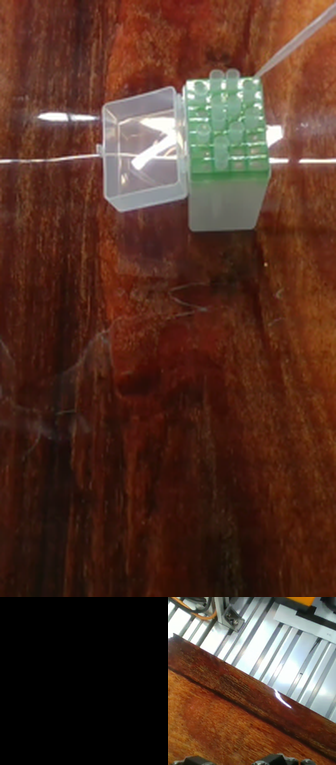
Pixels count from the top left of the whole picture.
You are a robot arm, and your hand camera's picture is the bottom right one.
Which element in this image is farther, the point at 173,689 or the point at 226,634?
the point at 226,634

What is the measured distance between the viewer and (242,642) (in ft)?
1.74

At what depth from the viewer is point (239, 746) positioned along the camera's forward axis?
0.48 m

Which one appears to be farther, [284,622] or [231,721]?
[284,622]

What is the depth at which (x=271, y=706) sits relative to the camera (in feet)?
1.64

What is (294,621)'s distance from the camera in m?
0.54

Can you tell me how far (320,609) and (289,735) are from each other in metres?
0.26

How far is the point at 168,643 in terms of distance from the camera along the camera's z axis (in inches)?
20.38

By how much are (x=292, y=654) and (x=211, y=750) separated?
0.24 meters

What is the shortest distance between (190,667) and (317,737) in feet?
0.87

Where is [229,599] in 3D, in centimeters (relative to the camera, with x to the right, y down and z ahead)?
(-4.5, -16.7, 55.0)

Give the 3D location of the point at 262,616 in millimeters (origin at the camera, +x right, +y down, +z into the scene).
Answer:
(21, -130, 545)

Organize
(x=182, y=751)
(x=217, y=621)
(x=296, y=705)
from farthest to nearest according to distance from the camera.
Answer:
(x=217, y=621) → (x=296, y=705) → (x=182, y=751)

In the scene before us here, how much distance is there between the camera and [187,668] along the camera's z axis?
0.51 meters

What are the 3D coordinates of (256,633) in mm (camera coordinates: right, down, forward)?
(8, -93, 535)

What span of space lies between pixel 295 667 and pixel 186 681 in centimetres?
20.8

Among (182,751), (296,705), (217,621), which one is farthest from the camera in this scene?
(217,621)

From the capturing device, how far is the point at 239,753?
477mm

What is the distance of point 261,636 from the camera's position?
0.54 meters

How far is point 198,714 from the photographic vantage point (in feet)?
1.60

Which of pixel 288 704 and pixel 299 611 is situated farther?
pixel 299 611

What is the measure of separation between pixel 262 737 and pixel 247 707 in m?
0.06

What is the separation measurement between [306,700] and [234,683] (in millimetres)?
139
